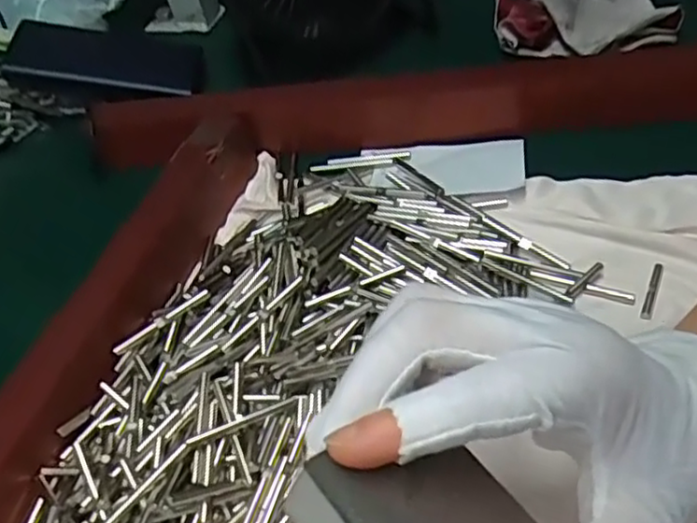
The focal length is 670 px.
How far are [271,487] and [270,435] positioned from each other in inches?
1.22

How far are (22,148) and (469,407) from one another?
457mm

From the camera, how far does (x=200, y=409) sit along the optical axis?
30.8 centimetres

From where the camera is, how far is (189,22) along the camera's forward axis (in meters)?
0.586

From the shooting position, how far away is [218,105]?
0.439m

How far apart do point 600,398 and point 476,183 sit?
0.778ft

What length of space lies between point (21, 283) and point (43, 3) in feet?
0.717

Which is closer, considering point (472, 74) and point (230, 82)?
point (472, 74)

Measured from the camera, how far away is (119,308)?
0.353 metres

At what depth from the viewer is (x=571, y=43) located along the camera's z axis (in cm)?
47.5

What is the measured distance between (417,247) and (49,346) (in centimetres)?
18.5

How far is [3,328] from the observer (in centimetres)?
55.3

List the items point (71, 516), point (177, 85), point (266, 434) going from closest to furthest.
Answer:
point (71, 516) < point (266, 434) < point (177, 85)

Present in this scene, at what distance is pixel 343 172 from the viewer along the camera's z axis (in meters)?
0.426

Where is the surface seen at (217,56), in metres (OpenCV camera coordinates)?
(-0.106, -0.167, 0.572)

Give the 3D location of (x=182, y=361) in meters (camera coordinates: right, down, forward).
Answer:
(-0.080, 0.049, 0.334)

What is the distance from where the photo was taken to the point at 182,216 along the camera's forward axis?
15.57 inches

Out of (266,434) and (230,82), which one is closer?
(266,434)

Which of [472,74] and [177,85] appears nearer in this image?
[472,74]

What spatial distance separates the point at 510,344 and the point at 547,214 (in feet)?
0.674

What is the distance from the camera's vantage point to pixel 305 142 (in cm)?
45.9

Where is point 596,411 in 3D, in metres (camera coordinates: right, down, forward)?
(0.065, 0.040, 0.171)

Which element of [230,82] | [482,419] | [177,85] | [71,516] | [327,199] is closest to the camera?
[482,419]
